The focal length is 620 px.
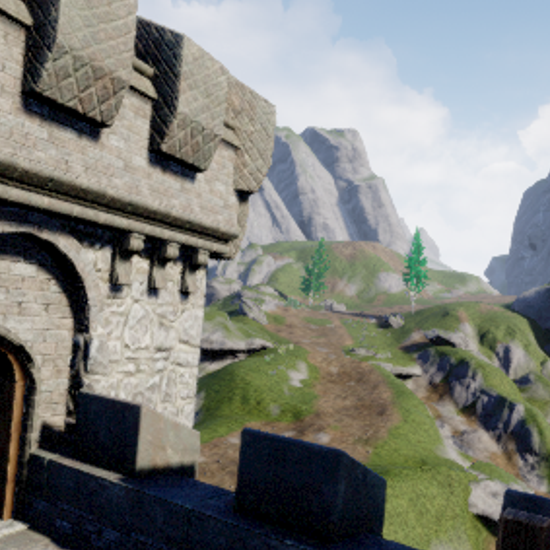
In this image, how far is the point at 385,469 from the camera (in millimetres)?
35332

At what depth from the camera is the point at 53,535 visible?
8.47 meters

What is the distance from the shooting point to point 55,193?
841cm

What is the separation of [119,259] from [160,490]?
12.9 feet

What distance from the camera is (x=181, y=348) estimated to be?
39.3 ft

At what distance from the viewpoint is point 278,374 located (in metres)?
51.8

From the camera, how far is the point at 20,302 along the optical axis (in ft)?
29.1

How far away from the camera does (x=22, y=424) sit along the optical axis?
903 centimetres

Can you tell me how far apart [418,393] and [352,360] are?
6.99m

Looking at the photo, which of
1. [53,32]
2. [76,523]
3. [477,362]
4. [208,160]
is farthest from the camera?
[477,362]

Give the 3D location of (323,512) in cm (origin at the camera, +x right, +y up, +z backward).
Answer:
(51, -250, -639)

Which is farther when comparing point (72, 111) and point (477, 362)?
point (477, 362)

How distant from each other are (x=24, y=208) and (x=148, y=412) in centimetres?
313

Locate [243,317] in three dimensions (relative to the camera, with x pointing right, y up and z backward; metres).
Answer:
(-3.54, -4.97, -69.94)

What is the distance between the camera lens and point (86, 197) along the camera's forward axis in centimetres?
886

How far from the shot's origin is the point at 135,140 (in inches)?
381

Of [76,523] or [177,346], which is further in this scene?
[177,346]

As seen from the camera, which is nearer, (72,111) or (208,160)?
(72,111)

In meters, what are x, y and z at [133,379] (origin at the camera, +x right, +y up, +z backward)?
(-2.46, -1.83, -10.69)

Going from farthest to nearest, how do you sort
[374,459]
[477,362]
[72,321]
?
1. [477,362]
2. [374,459]
3. [72,321]

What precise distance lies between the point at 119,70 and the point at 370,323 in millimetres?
69233

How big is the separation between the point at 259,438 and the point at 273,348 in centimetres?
5314

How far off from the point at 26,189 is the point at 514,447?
4732 cm
